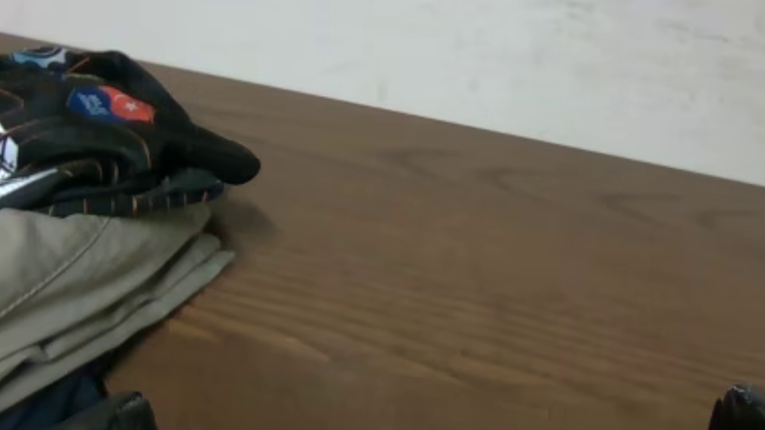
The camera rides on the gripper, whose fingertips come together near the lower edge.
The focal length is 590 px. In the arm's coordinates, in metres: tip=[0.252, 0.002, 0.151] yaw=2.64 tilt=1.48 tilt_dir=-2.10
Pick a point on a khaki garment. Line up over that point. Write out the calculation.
Khaki garment: at (50, 288)
Where the gripper would land: below the image
Gap right in the image: about -0.137 m
Gap up in the image: about 0.122 m
Image right, in the arm's axes = (cos(yaw), sin(yaw)) = (cos(2.64), sin(2.64)) = (-0.877, 0.481)
Image up, in the arm's axes = (-sin(yaw), cos(yaw)) = (-0.481, -0.877)
Move = gap right * image right + gap up * image up = -0.137 * (-0.877, 0.481) + 0.122 * (-0.481, -0.877) = (0.061, -0.173) m
Goal = tip + move = (0.252, 0.002) + (0.061, -0.173) = (0.313, -0.171) m
Length of the move = sqrt(0.061^2 + (-0.173)^2) = 0.183 m
Lined up to begin with (within 0.02 m)? 0.183 >= 0.02, so no
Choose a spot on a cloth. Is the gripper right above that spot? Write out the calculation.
Cloth: at (44, 130)
Where the gripper would land: below the image
Gap right in the image: about -0.164 m
Gap up in the image: about 0.179 m
Image right, in the arm's axes = (cos(yaw), sin(yaw)) = (cos(2.64), sin(2.64)) = (-0.877, 0.481)
Image up, in the arm's axes = (-sin(yaw), cos(yaw)) = (-0.481, -0.877)
Move = gap right * image right + gap up * image up = -0.164 * (-0.877, 0.481) + 0.179 * (-0.481, -0.877) = (0.058, -0.236) m
Goal = tip + move = (0.252, 0.002) + (0.058, -0.236) = (0.310, -0.234) m
Length of the move = sqrt(0.058^2 + (-0.236)^2) = 0.243 m
Lined up (within 0.02 m)? 0.243 >= 0.02, so no
